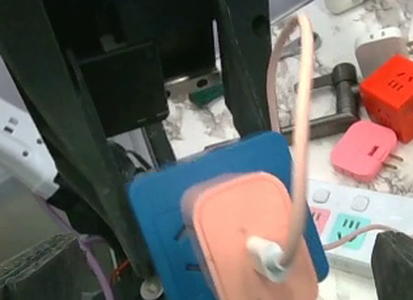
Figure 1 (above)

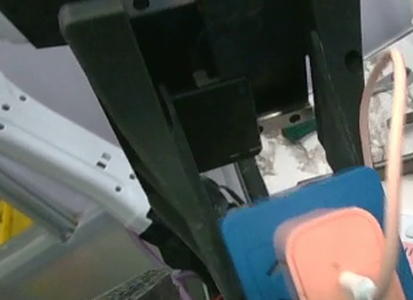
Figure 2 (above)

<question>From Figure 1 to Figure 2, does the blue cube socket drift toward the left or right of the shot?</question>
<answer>right</answer>
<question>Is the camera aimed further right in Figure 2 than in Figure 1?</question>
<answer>no</answer>
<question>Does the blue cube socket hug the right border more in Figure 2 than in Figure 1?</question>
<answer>yes</answer>
